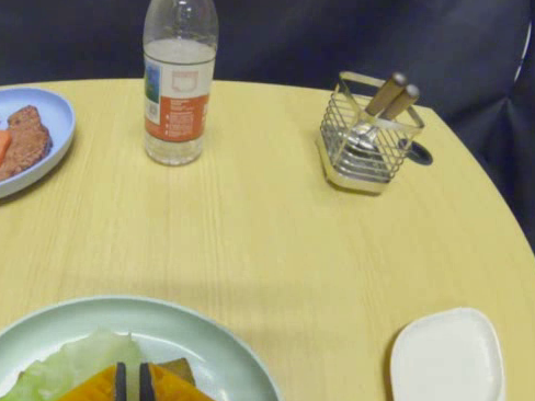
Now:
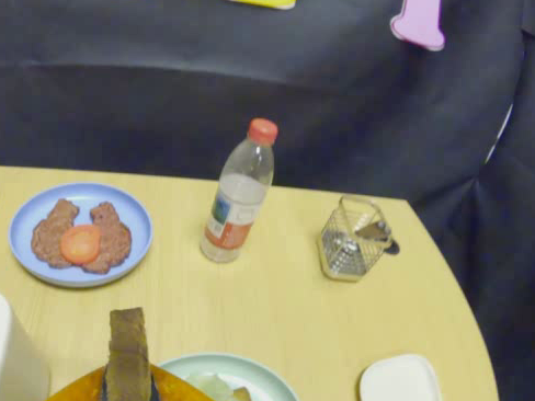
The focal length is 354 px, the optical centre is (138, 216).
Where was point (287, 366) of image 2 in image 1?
[271, 319]
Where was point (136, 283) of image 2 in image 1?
[48, 196]
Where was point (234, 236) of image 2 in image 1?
[178, 119]
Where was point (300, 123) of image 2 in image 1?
[283, 16]
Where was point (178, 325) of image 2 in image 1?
[97, 253]
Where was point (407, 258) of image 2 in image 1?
[443, 170]
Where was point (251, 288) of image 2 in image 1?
[216, 199]
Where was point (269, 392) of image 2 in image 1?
[231, 364]
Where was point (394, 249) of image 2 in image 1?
[424, 157]
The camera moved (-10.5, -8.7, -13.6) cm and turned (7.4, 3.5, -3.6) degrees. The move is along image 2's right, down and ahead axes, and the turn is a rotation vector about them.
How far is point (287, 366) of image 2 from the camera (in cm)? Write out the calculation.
In image 1: (271, 319)
Lens distortion: too large to triangulate
Depth by eye ≈ 36.6 cm
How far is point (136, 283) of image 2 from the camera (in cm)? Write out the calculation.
In image 1: (48, 196)
Lens distortion: too large to triangulate
Depth by eye ≈ 46.6 cm
